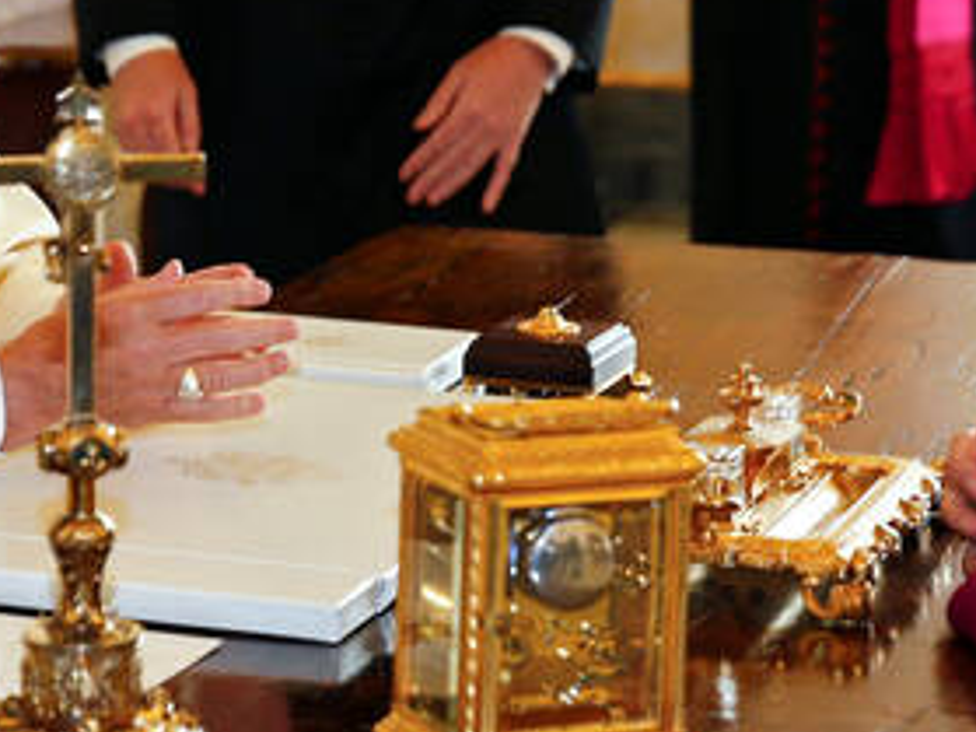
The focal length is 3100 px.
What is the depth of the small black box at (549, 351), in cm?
264.1
